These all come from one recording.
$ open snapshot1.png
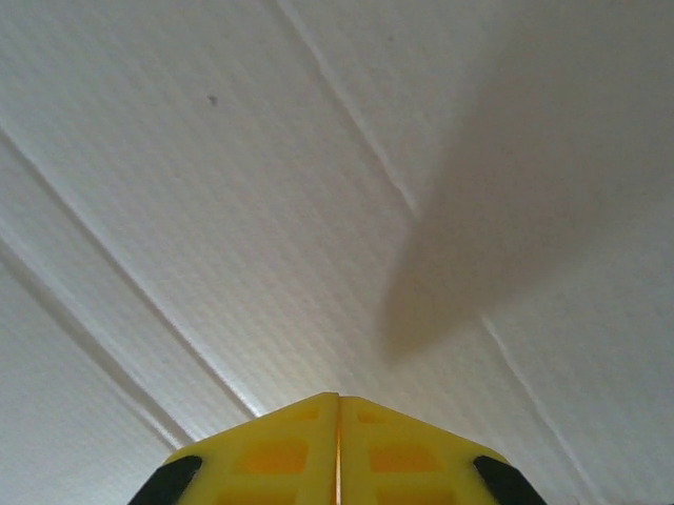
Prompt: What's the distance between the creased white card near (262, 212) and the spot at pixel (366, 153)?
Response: 2.5 centimetres

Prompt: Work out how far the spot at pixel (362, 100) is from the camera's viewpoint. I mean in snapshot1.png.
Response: 7.1 centimetres

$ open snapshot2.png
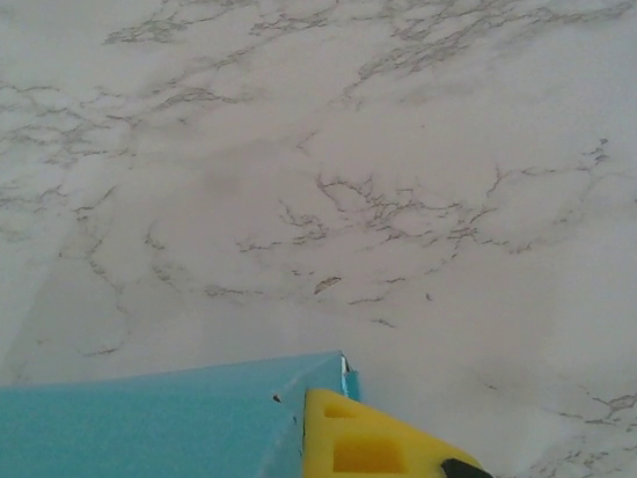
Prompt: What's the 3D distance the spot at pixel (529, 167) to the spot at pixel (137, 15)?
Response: 30.0 centimetres

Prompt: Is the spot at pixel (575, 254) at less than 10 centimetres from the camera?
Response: no

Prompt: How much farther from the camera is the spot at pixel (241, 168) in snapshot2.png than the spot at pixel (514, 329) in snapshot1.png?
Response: 18.0 centimetres

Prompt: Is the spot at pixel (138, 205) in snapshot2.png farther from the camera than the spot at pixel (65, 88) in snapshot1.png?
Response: yes

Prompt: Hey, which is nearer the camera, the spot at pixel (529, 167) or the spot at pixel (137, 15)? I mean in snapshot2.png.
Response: the spot at pixel (529, 167)

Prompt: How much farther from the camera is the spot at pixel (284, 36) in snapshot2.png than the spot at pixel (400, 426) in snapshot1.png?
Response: 23.1 centimetres

